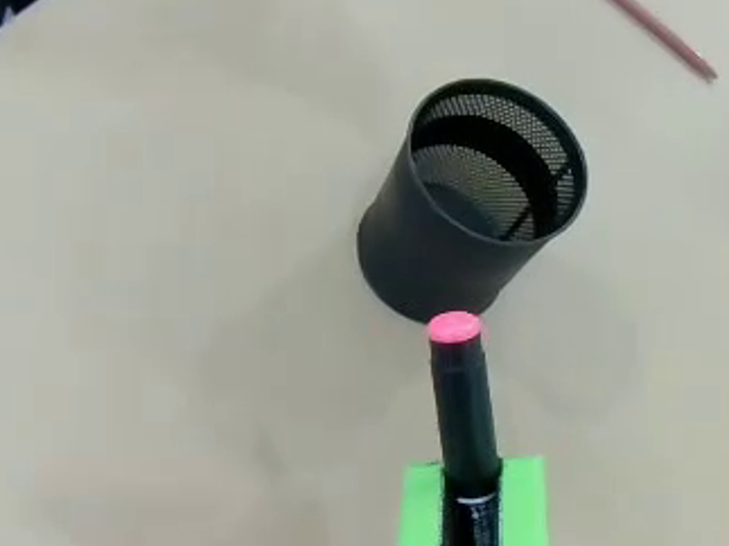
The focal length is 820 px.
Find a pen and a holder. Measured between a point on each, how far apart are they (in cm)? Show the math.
Pen: at (461, 459), depth: about 13.9 cm
Holder: at (472, 192), depth: about 41.8 cm
Difference across the image: about 8.1 cm
Depth difference = 41.8 - 13.9 = 27.9 cm
Straight-line distance = sqrt(difference across the image^2 + depth difference^2) = sqrt(8.1^2 + 27.9^2) = 29.1 cm
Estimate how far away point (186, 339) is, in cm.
37.2
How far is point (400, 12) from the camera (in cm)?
48.7
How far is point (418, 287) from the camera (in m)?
0.385
